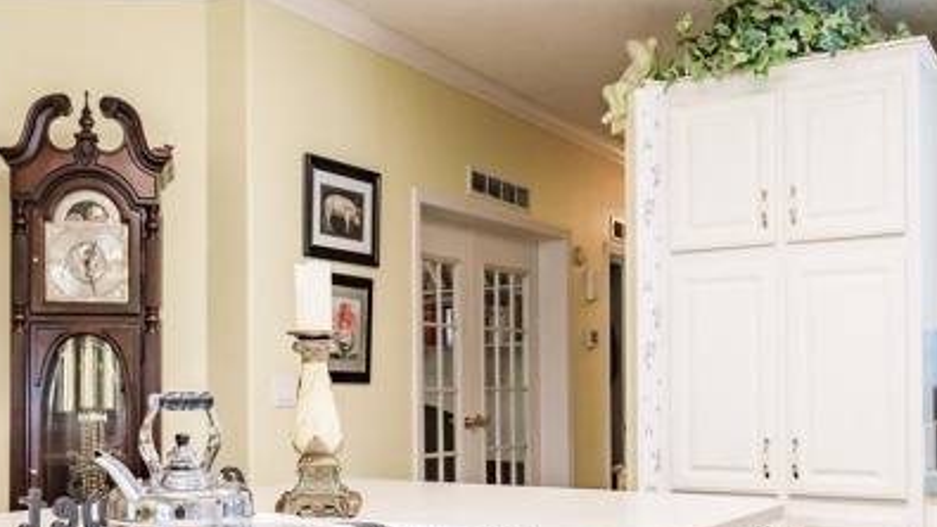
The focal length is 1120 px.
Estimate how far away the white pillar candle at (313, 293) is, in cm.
207.2
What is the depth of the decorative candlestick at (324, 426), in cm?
208.6
